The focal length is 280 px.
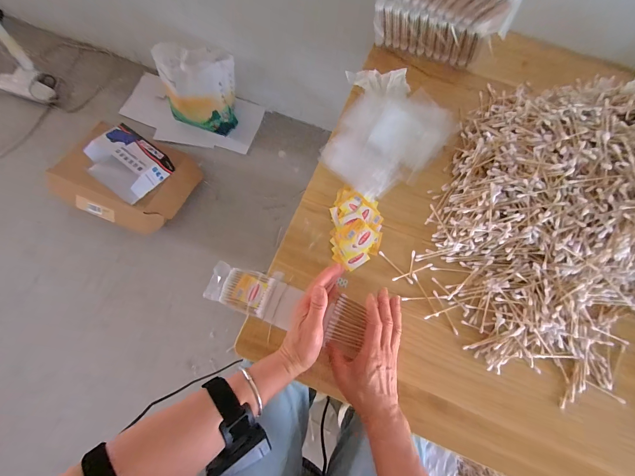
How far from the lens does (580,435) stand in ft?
1.381

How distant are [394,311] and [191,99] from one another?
4.548 feet

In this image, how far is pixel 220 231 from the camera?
1433mm

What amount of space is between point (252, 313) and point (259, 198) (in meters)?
1.031

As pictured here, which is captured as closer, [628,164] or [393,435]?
[393,435]

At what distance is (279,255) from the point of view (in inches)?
18.99

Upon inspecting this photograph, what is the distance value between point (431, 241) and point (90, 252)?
166.7 cm

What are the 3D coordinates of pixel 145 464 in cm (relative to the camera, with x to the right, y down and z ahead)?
(-15.3, 20.2, 25.1)

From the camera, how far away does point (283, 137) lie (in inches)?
52.10

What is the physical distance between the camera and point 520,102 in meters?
0.508

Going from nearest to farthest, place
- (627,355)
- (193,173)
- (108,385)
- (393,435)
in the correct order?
(393,435)
(627,355)
(108,385)
(193,173)

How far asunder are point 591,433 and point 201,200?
1.482 m

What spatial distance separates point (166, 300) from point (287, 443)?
965 millimetres

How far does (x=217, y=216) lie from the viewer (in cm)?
142.7

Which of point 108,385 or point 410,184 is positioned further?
point 108,385

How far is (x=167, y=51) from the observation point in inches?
46.94

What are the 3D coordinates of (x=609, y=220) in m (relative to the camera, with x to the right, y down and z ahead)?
(0.426, -0.026, 0.412)

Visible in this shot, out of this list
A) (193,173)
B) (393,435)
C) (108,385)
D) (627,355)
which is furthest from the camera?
(193,173)

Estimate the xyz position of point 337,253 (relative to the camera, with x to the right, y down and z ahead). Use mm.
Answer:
(34, 26, 479)

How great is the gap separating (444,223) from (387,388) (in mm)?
282

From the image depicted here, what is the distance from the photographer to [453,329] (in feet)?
1.475

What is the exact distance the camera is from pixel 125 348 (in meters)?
1.136

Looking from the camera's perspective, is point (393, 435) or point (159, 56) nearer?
point (393, 435)
